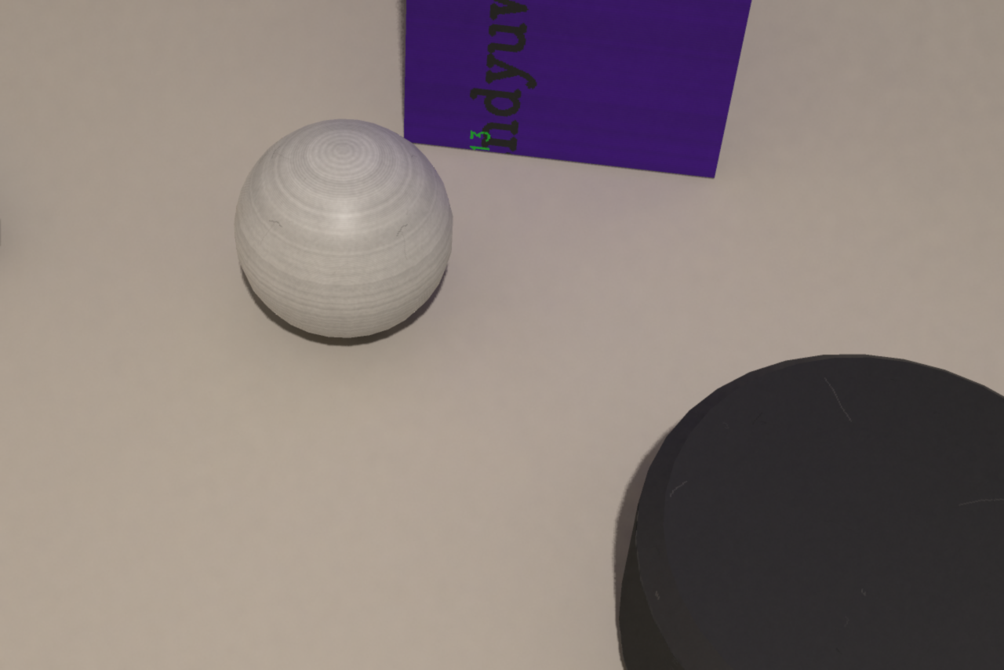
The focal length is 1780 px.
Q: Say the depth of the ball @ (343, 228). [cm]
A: 32.7 cm
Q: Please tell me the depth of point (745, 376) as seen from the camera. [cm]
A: 31.7 cm
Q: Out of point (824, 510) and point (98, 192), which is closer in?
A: point (824, 510)
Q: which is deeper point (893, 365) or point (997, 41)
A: point (997, 41)
